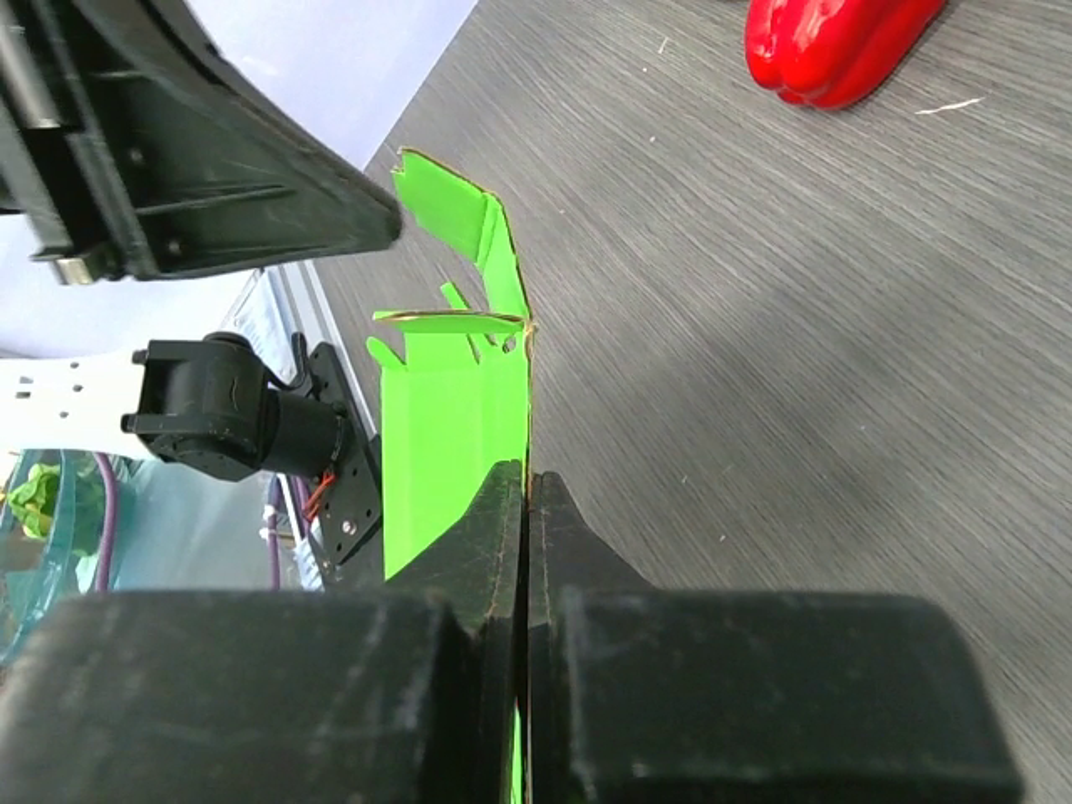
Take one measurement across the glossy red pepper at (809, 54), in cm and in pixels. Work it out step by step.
True size ≈ 6.9 cm
Edges: (746, 54), (905, 54)
Size in the image = 905 - 746 = 159 px
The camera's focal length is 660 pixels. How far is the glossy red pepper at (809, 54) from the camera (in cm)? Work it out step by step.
Distance from the camera = focal length · true size / size in the image = 660 · 6.9 / 159 = 28.6 cm
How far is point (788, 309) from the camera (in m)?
0.31
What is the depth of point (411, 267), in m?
0.53
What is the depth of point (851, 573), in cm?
26.2
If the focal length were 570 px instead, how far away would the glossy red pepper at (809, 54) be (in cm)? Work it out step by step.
Distance from the camera = focal length · true size / size in the image = 570 · 6.9 / 159 = 24.7 cm
